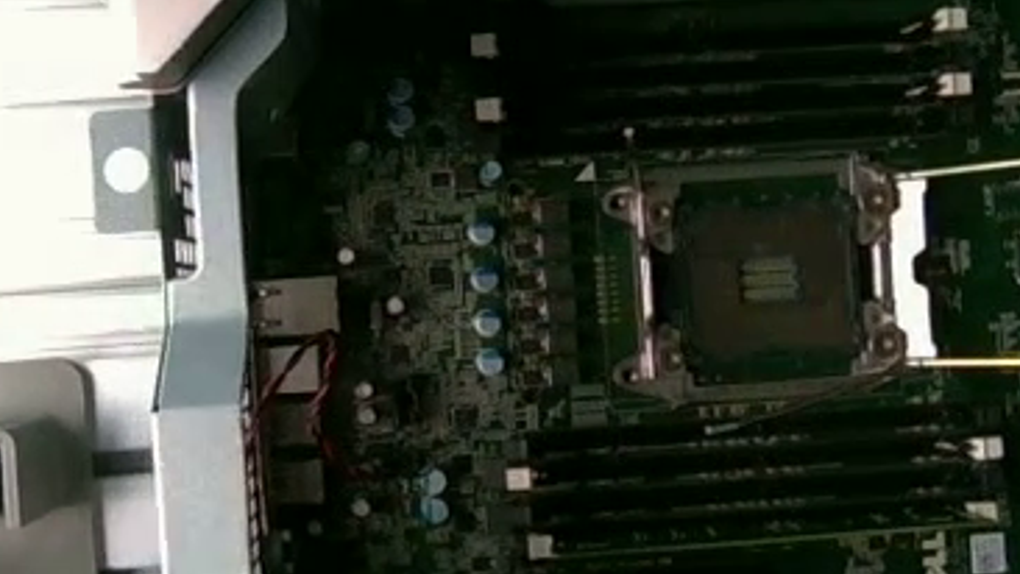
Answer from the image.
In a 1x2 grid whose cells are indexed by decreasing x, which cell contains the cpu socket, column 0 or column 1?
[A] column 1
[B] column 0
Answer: [B]
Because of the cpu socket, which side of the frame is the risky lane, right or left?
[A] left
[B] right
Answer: [B]
